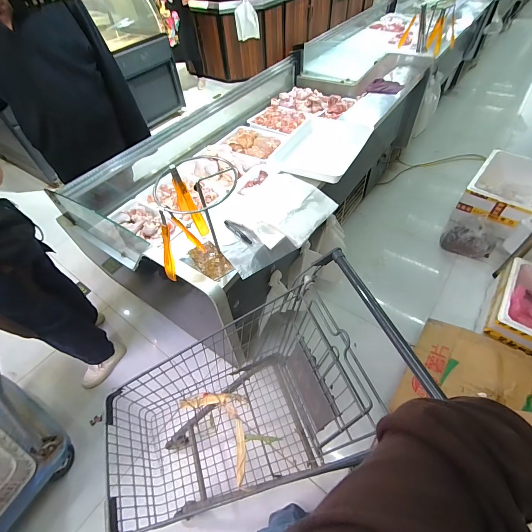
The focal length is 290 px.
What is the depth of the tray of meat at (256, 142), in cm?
174.0
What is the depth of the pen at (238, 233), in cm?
91.8
